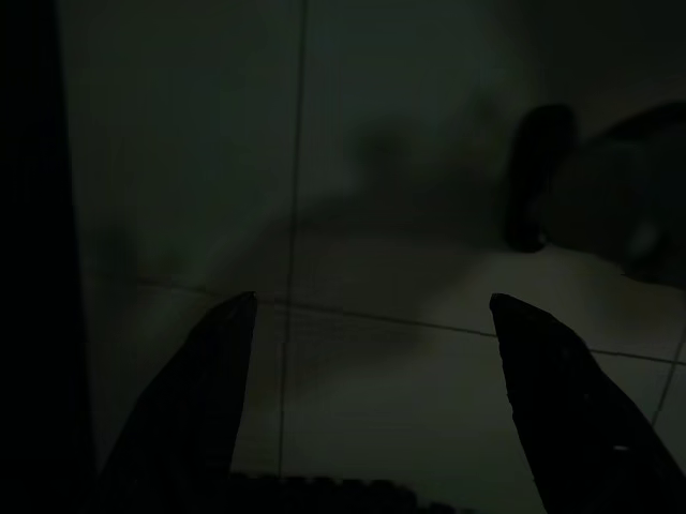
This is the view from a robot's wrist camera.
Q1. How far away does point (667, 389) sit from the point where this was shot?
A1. Roughly 50.5 cm.

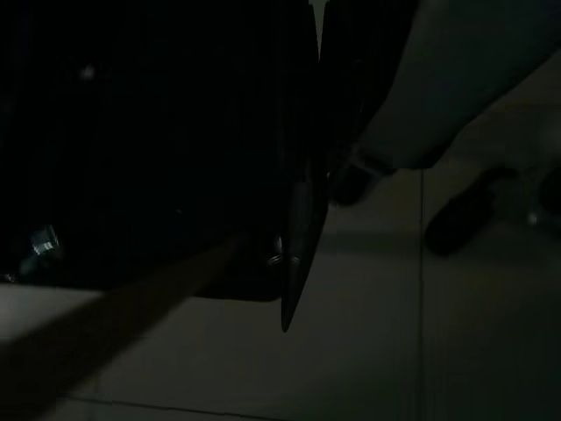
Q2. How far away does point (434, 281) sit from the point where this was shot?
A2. Roughly 57.1 cm.

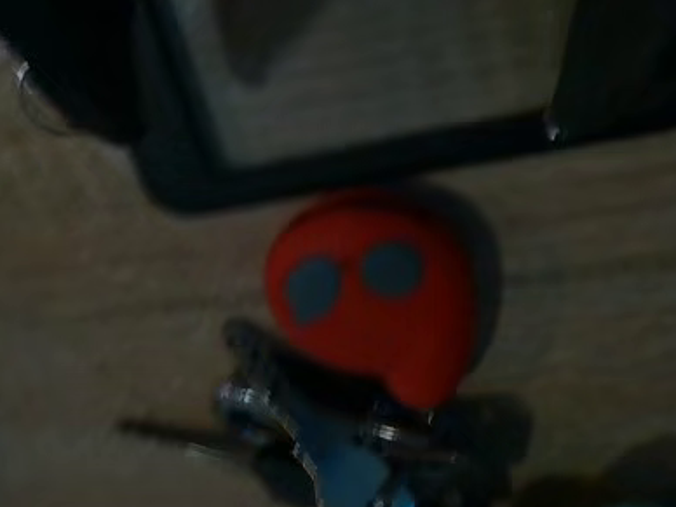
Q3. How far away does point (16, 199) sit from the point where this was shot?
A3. Roughly 15.0 cm.

